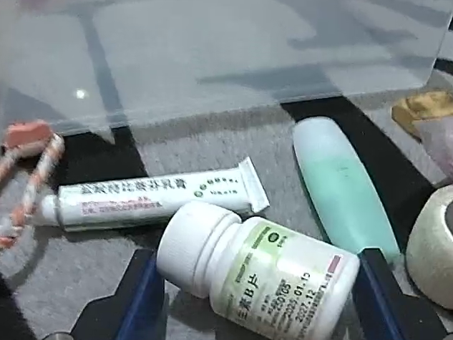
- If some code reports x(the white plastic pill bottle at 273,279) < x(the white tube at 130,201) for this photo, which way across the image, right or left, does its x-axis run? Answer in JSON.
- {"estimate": "left"}
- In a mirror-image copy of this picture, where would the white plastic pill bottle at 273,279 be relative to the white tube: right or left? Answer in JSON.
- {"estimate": "left"}
